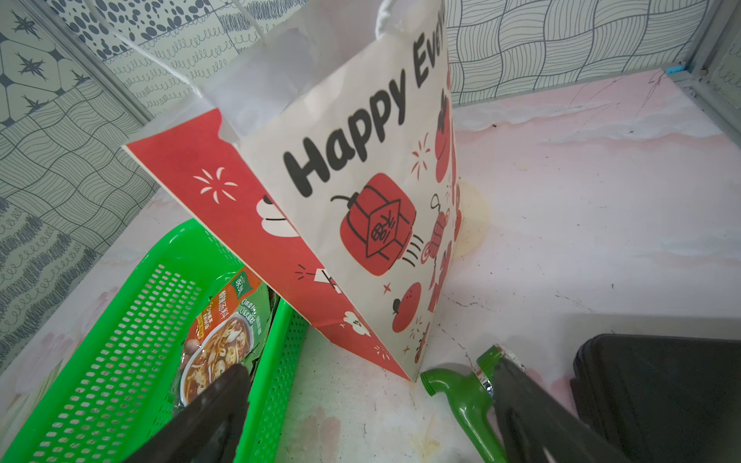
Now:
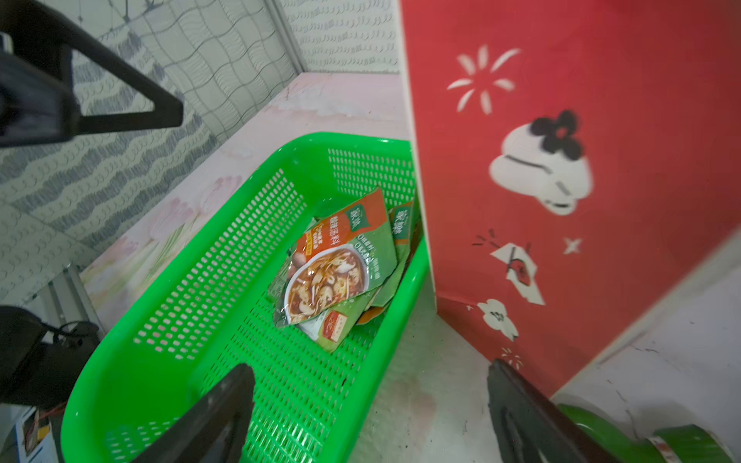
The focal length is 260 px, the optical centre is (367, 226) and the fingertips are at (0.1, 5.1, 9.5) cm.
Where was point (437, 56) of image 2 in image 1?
[181, 178]
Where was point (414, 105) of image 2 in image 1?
[188, 207]
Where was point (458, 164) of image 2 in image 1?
[245, 232]
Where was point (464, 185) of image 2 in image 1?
[260, 243]
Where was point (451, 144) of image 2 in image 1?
[231, 223]
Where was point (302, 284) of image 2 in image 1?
[198, 369]
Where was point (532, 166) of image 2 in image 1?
[282, 220]
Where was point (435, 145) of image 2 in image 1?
[223, 226]
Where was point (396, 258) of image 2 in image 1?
[270, 309]
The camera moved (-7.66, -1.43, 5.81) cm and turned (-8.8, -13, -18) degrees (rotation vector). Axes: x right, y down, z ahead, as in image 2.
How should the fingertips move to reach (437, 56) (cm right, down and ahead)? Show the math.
Same point in image 1: (181, 178)
Lens distortion: small
Without the rotation = (181, 178) rotated by (8.8, 13, 18) degrees = (278, 100)
Disparity in x = 278 − 437 = -159 px
Pixels from centre = 278 − 367 = -89 px
Depth = (focal length × move right − pixels from centre × move ahead) / disparity = (260 × (-7.66) − (-89) × 5.81) / (-159) = (-1991.6 − (-517.09)) / (-159) = -1474.51 / (-159) = 9.3 cm
Right of the camera ≈ 2.5 cm
Down from the camera ≈ -5.7 cm
Offset = (right, down, depth) − fingertips = (2.5, -5.7, 9.3) − (0.1, 5.1, 9.5) = (2.4, -10.8, -0.2) cm
Would the fingertips close on that exact spot? no
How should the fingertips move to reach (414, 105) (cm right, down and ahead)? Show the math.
Same point in image 1: (188, 207)
Lens distortion: small
Without the rotation = (188, 207) rotated by (8.8, 13, 18) degrees = (278, 129)
Disparity in x = 278 − 414 = -136 px
Pixels from centre = 278 − 367 = -89 px
Depth = (focal length × move right − pixels from centre × move ahead) / disparity = (260 × (-7.66) − (-89) × 5.81) / (-136) = (-1991.6 − (-517.09)) / (-136) = -1474.51 / (-136) = 10.8 cm
Right of the camera ≈ 2.0 cm
Down from the camera ≈ -4.7 cm
Offset = (right, down, depth) − fingertips = (2.0, -4.7, 10.8) − (0.1, 5.1, 9.5) = (1.9, -9.8, 1.3) cm
Would the fingertips close on that exact spot? no
